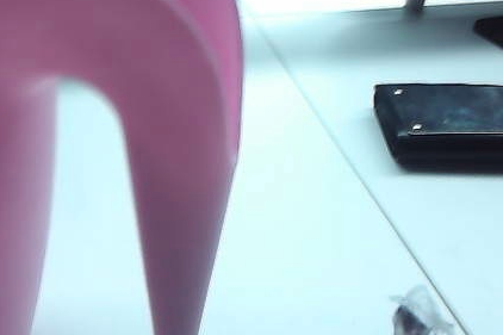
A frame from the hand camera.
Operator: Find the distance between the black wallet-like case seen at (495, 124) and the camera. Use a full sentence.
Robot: The black wallet-like case seen at (495, 124) lies at roughly 39.6 cm from the camera.
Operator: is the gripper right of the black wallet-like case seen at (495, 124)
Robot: no
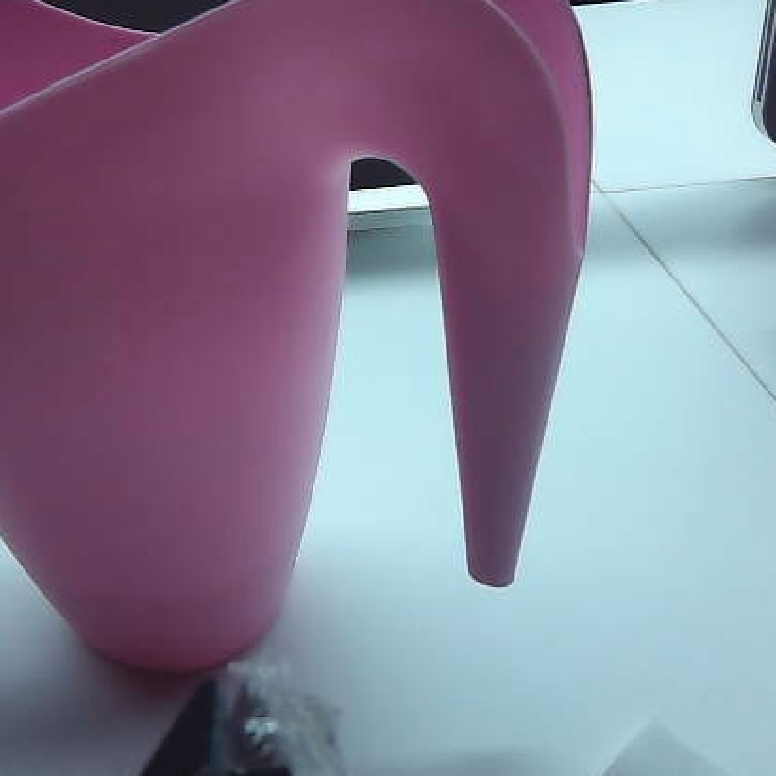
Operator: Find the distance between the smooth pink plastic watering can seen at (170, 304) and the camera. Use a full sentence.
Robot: The smooth pink plastic watering can seen at (170, 304) lies at roughly 18.6 cm from the camera.
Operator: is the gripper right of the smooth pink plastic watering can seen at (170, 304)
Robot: yes
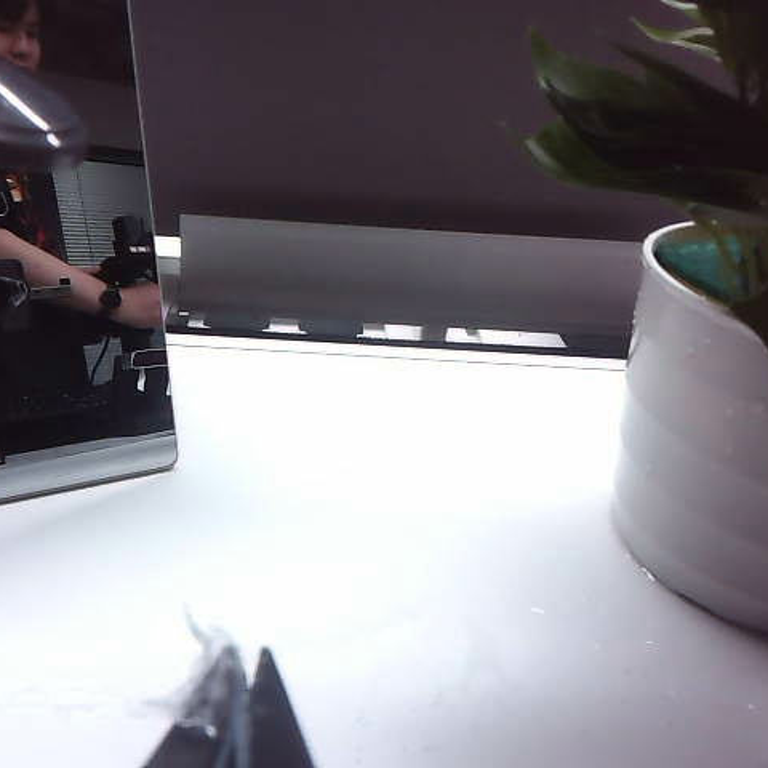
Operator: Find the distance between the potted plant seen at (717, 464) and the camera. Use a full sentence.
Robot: The potted plant seen at (717, 464) lies at roughly 27.2 cm from the camera.
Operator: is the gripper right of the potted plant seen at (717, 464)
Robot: no
